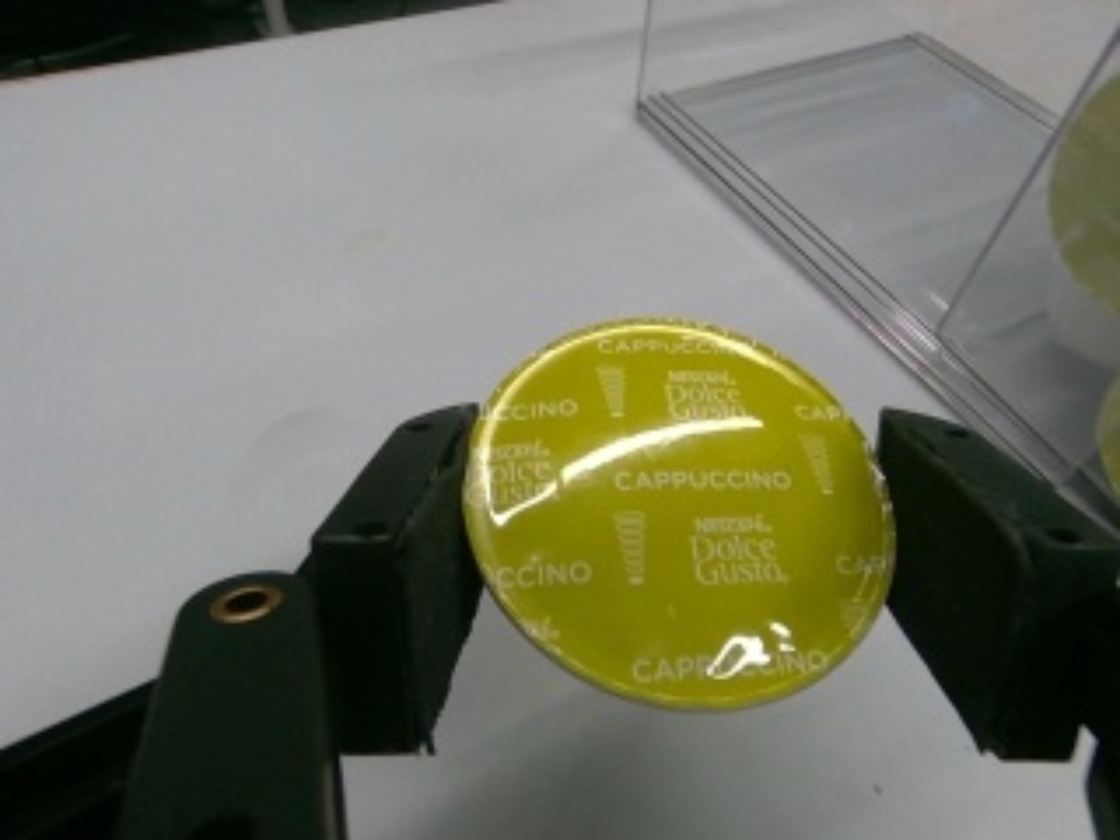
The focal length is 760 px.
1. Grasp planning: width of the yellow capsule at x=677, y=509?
Approx. 5.1 centimeters
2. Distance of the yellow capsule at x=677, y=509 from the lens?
Approx. 9.1 centimeters
